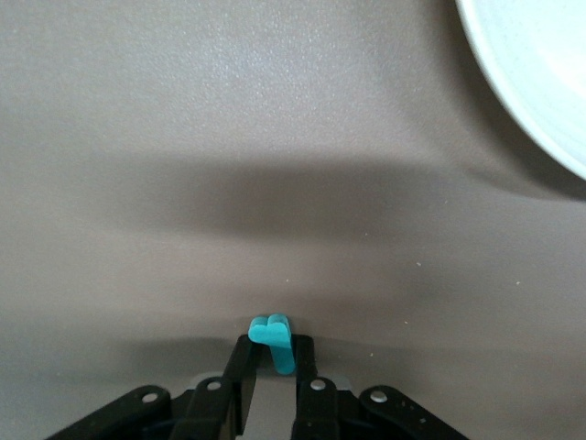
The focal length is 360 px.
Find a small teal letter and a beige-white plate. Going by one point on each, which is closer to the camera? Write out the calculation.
Small teal letter: at (274, 338), depth ≈ 14.8 cm
Beige-white plate: at (512, 82), depth ≈ 11.8 cm
Depths: 11.8 < 14.8
Answer: beige-white plate
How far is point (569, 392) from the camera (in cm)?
16.6
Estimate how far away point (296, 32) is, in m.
0.13
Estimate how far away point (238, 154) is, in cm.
13.6
